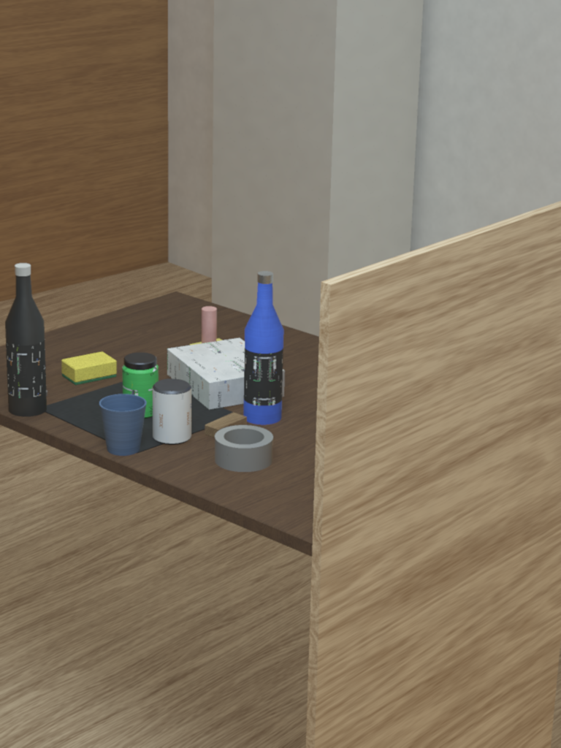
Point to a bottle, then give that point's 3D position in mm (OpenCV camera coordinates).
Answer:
(25, 350), at (-496, -46, 3259)

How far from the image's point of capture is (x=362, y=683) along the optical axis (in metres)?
3.01

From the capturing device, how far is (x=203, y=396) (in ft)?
11.09

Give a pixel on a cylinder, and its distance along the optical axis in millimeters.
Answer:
(209, 324), 3587 millimeters

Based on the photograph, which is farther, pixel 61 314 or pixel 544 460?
pixel 61 314

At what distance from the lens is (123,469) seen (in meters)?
3.12

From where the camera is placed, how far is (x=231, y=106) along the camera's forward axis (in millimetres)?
5859

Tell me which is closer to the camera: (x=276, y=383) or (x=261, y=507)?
(x=261, y=507)

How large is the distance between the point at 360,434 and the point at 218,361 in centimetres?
70.9

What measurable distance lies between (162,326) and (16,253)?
2.98 m

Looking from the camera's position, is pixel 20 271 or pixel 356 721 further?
pixel 20 271

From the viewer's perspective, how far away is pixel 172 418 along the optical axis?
3.17m

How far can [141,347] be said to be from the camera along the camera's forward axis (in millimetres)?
3699

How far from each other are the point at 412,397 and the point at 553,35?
2850mm

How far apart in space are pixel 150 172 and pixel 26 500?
2387mm

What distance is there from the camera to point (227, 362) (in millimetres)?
3450

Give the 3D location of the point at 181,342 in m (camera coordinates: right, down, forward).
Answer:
(-0.221, -0.071, 3.735)

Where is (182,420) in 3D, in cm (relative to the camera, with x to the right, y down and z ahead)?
(-18.7, 8.8, 318.1)

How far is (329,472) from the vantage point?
9.078 feet
